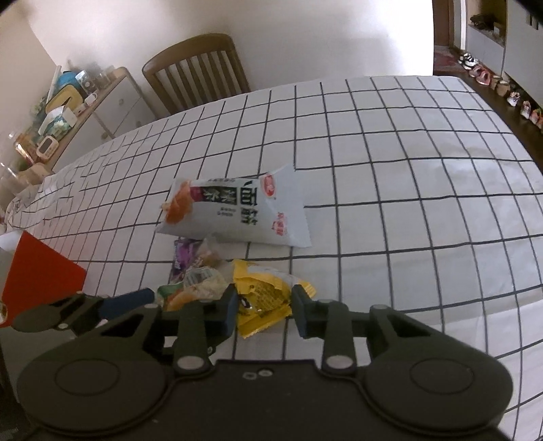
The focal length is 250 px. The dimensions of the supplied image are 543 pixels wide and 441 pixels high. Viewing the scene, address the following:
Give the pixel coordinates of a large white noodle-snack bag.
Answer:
(237, 213)

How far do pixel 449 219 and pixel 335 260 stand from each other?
0.10 metres

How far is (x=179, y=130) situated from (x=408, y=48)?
3.063ft

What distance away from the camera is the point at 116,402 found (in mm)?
37

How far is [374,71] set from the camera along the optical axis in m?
0.79

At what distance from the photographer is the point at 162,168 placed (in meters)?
0.31

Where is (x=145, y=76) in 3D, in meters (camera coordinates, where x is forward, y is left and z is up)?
(0.802, 0.498, 0.634)

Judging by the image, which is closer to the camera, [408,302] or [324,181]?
[408,302]

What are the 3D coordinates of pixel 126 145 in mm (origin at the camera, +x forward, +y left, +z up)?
(394, 259, 159)

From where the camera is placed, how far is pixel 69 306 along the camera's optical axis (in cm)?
13.3

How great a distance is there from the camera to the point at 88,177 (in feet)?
1.27

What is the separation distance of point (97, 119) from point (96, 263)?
28.09 inches

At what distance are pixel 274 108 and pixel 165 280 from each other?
24.6 cm

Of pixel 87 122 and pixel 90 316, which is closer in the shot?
pixel 90 316

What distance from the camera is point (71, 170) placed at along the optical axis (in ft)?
1.45

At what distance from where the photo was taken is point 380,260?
17.1 centimetres

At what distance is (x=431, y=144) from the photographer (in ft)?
0.68

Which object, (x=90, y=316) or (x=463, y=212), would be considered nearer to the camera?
(x=90, y=316)

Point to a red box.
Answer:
[37,281]

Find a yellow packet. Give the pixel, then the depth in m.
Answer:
(265,295), 0.136 m
